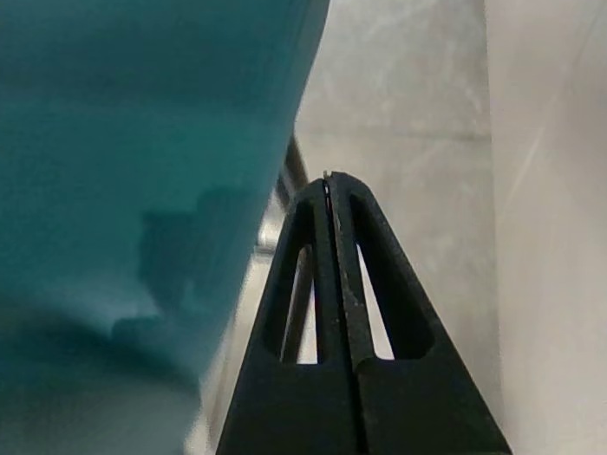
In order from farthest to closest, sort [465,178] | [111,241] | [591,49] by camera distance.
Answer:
1. [465,178]
2. [591,49]
3. [111,241]

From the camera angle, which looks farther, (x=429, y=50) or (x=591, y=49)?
(x=429, y=50)

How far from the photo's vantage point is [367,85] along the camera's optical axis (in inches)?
40.43

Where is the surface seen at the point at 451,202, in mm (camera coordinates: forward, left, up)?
(891, -233, 40)

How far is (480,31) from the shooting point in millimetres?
1074

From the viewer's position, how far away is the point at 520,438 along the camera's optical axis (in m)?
0.540

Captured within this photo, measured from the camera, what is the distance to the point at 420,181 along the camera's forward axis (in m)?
0.914

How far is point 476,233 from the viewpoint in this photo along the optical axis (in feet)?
2.824

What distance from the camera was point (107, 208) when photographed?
193mm

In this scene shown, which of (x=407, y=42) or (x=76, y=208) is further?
(x=407, y=42)

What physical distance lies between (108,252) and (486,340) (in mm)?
685

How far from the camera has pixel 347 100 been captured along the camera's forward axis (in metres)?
1.011

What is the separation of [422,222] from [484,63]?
1.195ft

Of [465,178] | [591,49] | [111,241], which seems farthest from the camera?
[465,178]

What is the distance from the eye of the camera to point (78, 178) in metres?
0.198

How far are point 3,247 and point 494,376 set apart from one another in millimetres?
684

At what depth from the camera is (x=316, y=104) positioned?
100.6 centimetres

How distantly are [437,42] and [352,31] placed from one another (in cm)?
16.5

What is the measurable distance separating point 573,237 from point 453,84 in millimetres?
638

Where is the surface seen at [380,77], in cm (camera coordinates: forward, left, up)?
(103.4, -14.2, 27.7)

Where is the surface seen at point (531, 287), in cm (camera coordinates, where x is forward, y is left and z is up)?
(54.9, -22.0, -5.8)

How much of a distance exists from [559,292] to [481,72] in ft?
2.183
